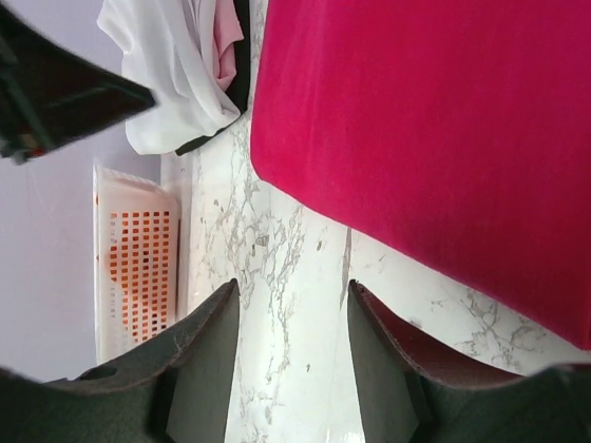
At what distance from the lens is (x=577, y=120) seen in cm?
9.5

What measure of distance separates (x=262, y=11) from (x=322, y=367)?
0.873ft

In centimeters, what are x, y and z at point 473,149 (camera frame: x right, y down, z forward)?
(5.2, -2.1, 12.0)

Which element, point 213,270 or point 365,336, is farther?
point 213,270

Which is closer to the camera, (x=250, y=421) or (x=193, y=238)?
(x=250, y=421)

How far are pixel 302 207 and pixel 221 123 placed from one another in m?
0.147

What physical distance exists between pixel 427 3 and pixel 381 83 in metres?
0.029

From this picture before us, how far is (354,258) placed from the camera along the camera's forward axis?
0.214m

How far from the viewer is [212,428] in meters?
0.100

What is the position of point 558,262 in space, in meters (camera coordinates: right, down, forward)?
(0.066, 0.010, 0.101)

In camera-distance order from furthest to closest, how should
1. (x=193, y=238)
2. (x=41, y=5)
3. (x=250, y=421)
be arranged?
(x=41, y=5), (x=193, y=238), (x=250, y=421)

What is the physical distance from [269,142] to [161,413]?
0.191 m

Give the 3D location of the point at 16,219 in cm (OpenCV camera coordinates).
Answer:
(-47.0, -0.3, 69.2)

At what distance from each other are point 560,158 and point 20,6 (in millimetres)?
796

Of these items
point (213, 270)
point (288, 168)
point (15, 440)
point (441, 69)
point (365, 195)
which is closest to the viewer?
point (15, 440)

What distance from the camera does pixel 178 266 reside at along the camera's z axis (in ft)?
1.950

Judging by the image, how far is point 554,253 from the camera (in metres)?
0.102

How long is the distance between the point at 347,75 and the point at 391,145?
37 millimetres

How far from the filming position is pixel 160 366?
7.6 centimetres

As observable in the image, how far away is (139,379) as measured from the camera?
0.067 m

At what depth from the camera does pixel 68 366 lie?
77.4cm

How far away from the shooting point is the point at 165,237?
1.865 ft

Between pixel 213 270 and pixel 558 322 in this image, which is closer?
pixel 558 322
